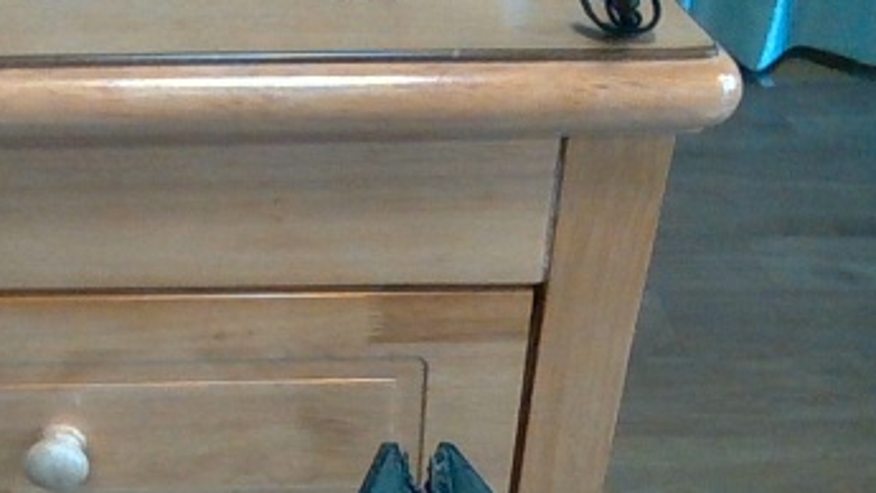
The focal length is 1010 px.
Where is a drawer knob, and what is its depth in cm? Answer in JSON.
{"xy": [59, 461], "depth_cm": 39.4}
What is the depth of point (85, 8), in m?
0.363
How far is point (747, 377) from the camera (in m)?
0.955
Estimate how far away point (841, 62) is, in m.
1.601
